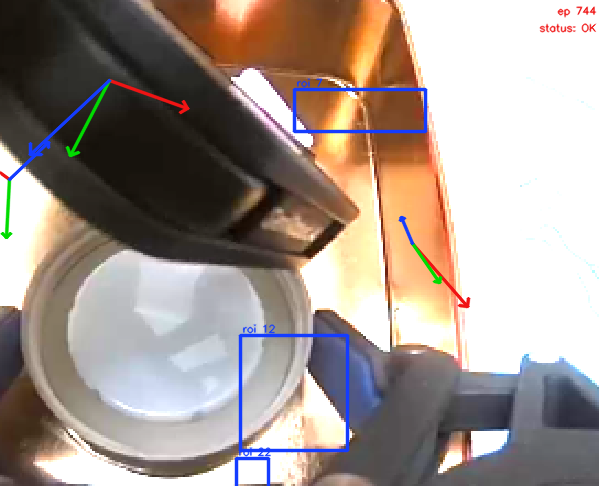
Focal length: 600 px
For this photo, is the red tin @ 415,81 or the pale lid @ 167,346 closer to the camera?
The pale lid.
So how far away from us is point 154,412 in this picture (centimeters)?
Approx. 12.8 cm.
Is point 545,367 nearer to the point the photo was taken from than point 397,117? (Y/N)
Y.
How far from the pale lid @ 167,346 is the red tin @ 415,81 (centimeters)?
Approx. 10.3 cm.
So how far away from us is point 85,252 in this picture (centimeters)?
Approx. 13.8 cm.
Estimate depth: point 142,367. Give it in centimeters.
Approx. 13.1 cm.
